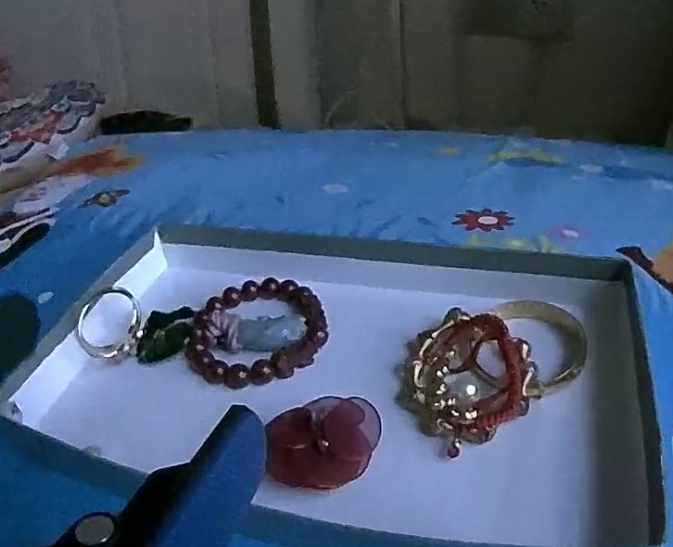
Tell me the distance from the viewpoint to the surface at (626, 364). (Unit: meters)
Depth: 0.239 m.
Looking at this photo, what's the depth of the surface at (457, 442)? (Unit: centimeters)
Its depth is about 22.6 cm.
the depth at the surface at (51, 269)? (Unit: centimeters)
It's roughly 40.8 cm from the lens.
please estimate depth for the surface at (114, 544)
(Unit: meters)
Around 0.074 m.
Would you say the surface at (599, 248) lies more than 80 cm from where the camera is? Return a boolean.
False
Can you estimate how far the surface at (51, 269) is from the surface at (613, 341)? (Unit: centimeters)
Straight line: 39.3 cm.
